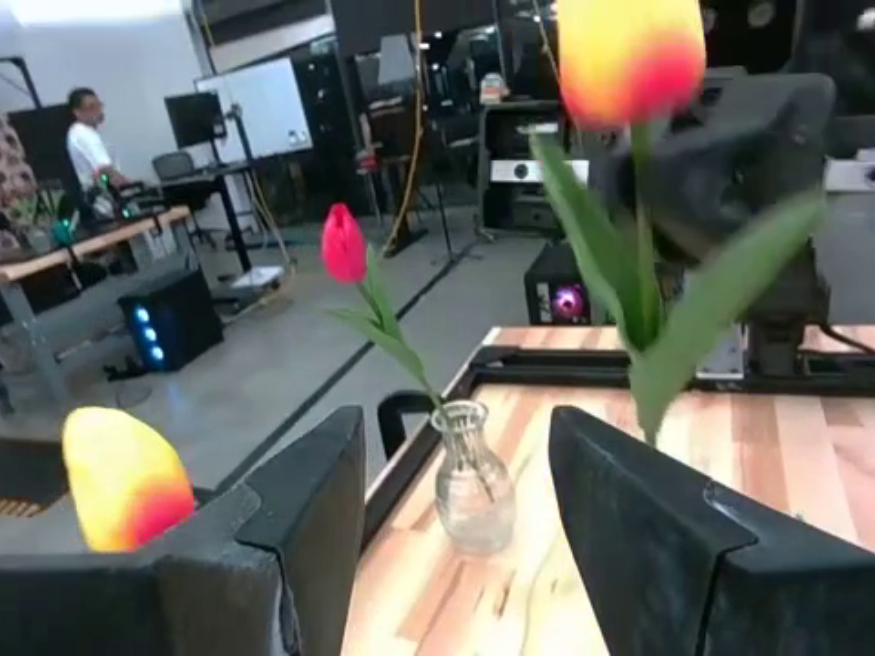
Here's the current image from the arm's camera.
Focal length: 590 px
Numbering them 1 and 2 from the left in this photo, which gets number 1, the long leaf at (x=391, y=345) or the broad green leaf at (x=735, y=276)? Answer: The long leaf.
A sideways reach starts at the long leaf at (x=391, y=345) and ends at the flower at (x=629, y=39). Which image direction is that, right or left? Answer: Right.
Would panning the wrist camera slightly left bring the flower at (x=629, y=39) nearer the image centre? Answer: No.
